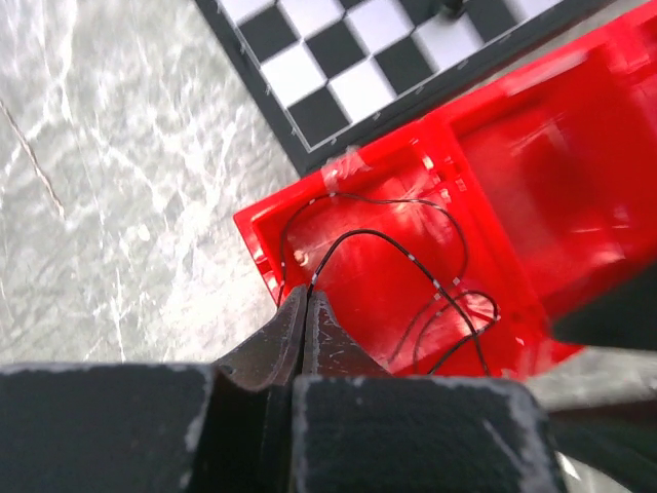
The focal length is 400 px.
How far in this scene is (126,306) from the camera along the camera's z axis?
305 millimetres

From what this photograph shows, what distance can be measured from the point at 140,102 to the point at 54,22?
9.4cm

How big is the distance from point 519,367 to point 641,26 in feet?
0.67

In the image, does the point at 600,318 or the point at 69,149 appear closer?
the point at 600,318

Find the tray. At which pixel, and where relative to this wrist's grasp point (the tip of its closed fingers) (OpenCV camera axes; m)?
[534,175], offset (0.160, -0.073, 0.148)

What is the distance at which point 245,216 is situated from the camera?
8.84 inches

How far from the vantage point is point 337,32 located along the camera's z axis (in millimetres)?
284

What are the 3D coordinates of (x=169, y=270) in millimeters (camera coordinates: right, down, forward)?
(-120, 16, 305)

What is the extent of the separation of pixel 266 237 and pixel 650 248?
0.834 ft

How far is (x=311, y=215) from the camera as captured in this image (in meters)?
0.30

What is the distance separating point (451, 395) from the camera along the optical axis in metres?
0.03

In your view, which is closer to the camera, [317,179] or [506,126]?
[317,179]

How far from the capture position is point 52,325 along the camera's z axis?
30.7 centimetres

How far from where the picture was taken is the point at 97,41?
0.31 metres

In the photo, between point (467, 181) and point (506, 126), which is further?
point (506, 126)

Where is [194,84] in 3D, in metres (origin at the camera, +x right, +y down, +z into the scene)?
(-0.102, -0.127, 0.308)

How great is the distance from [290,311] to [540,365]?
0.20 metres

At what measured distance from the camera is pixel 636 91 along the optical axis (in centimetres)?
22.3
